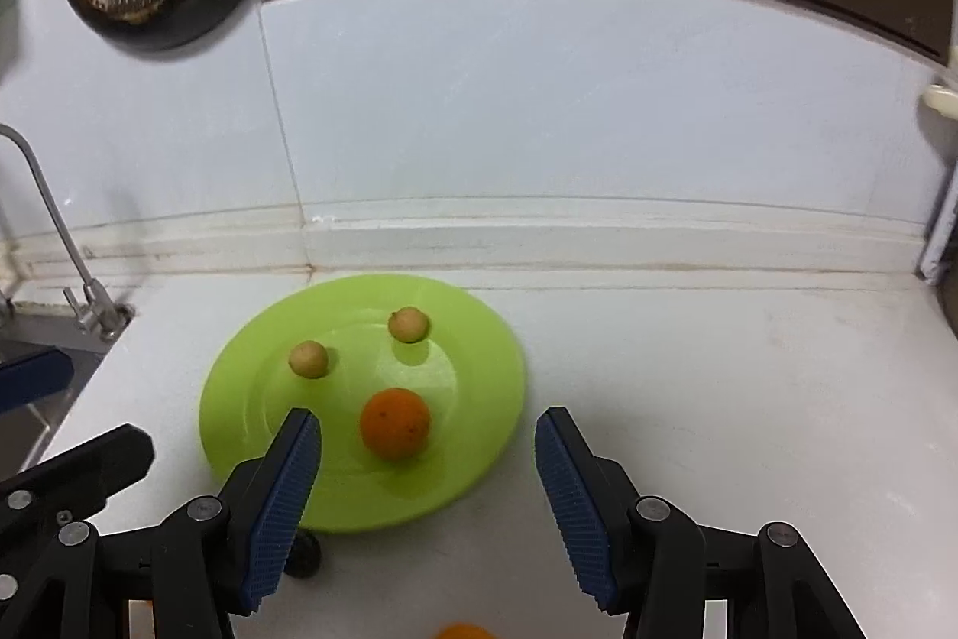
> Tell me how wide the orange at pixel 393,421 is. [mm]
Approximately 39 millimeters
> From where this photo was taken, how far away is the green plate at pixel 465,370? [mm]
Approximately 309 millimeters
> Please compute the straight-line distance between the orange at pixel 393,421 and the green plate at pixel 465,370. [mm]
Approximately 75 millimeters
